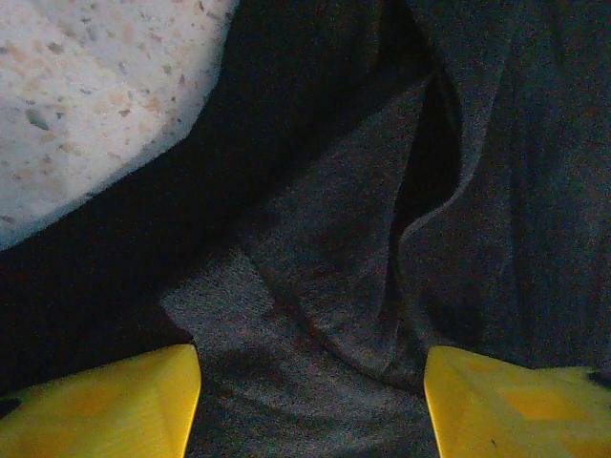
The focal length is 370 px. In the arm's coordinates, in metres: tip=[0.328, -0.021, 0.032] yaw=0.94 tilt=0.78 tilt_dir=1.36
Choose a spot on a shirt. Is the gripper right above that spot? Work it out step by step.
Shirt: pixel (382, 219)
Spot straight below the gripper: (279, 345)
Error right in the image ≈ 0.034 m
Error up in the image ≈ 0.032 m
Image right, in the arm's axes = (cos(yaw), sin(yaw)) = (cos(0.94), sin(0.94)) = (0.590, 0.808)
Image up, in the arm's axes = (-sin(yaw), cos(yaw)) = (-0.808, 0.590)
Move = error right * image right + error up * image up = 0.034 * (0.590, 0.808) + 0.032 * (-0.808, 0.590) = (-0.006, 0.046) m
Goal = tip + move = (0.328, -0.021) + (-0.006, 0.046) = (0.322, 0.025) m
Distance to move = sqrt((-0.006)^2 + 0.046^2) = 0.046 m
Lined up (within 0.02 m)? 0.046 >= 0.02, so no
